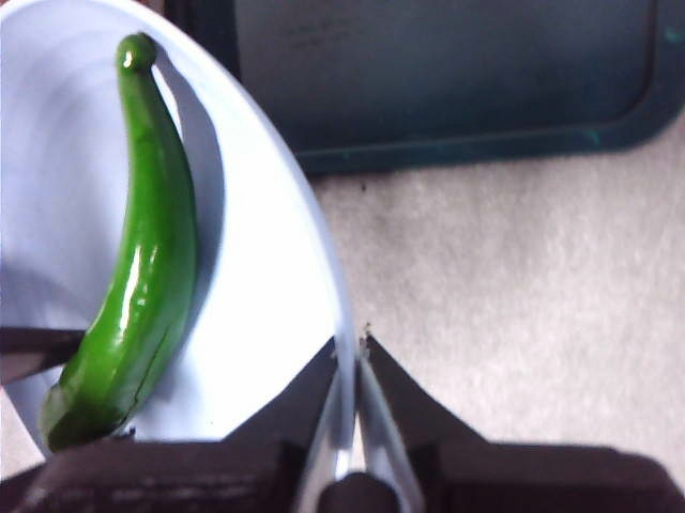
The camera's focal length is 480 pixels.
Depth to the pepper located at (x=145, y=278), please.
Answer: 0.139 m
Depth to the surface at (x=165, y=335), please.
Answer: 0.152 m
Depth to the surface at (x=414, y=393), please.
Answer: 0.096 m
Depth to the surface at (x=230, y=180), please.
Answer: 0.138 m
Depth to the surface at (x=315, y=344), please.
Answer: 0.132 m
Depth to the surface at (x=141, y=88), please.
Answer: 0.135 m
